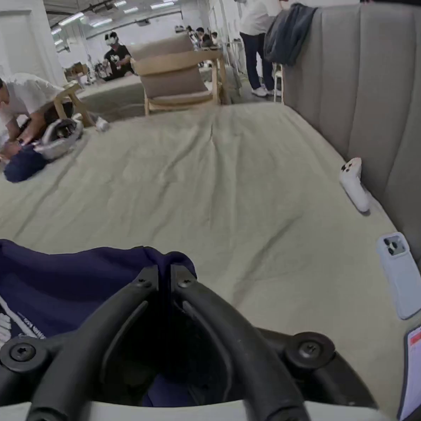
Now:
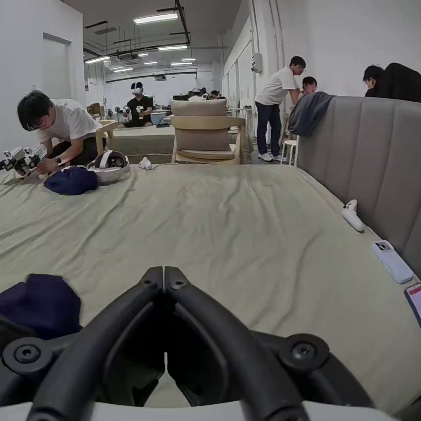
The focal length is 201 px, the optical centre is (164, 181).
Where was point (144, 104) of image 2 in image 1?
[120, 53]
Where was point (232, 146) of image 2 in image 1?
[208, 85]
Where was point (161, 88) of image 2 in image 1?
[145, 33]
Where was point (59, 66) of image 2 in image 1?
[24, 37]
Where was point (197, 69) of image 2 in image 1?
[182, 8]
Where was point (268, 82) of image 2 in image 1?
[251, 10]
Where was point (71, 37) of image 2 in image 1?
[30, 6]
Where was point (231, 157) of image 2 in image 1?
[209, 98]
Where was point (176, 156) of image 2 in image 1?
[149, 106]
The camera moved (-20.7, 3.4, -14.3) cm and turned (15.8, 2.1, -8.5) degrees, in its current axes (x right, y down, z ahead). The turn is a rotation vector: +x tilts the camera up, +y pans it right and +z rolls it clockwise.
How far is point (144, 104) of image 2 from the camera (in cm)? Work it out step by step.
Match in image 1: (120, 53)
Lens distortion: too large to triangulate
Estimated depth ≈ 331.9 cm
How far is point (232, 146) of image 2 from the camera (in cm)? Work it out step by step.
Match in image 1: (208, 85)
Lens distortion: too large to triangulate
Estimated depth ≈ 142.4 cm
